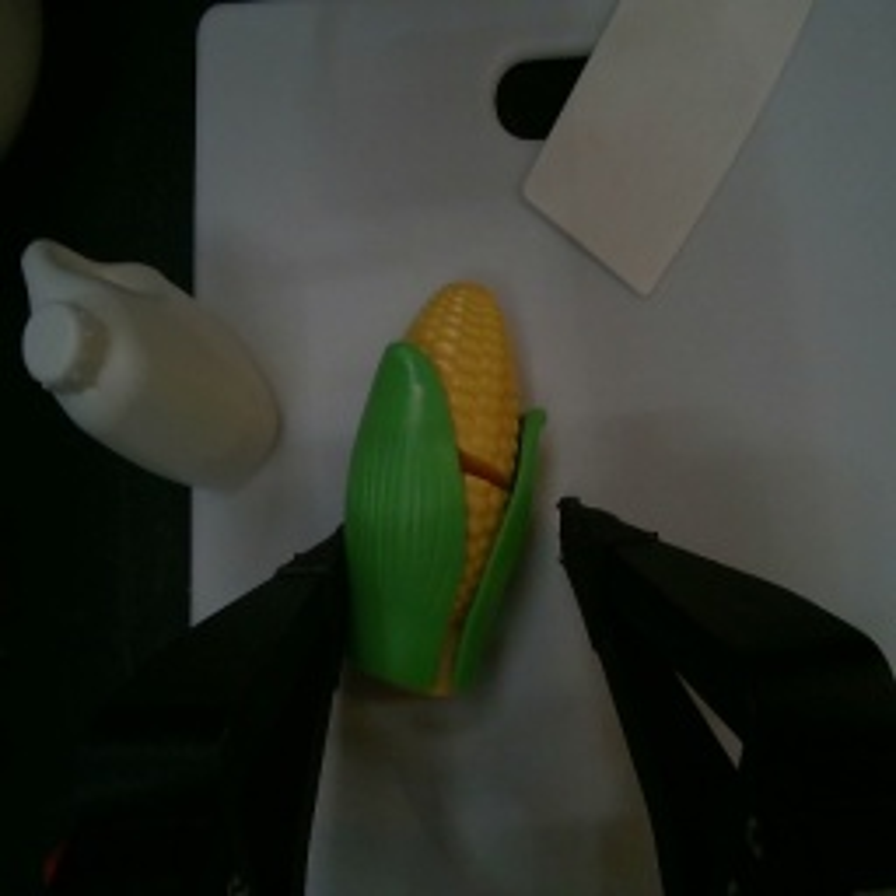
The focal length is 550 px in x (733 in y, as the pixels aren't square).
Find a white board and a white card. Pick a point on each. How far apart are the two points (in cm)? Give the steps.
White board: at (313, 211), depth: about 16.6 cm
White card: at (666, 159), depth: about 16.6 cm
Offset across the image: about 10.8 cm
Depth offset = 16.6 - 16.6 = 0.0 cm
Distance = sqrt(offset across the image^2 + depth offset^2) = sqrt(10.8^2 + 0.0^2) = 10.8 cm
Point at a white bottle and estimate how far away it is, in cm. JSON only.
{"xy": [145, 351], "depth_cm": 10.9}
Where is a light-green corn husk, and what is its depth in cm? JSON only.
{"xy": [411, 526], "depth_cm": 12.1}
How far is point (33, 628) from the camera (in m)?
0.16
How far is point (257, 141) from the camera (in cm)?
16.8
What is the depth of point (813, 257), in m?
0.16
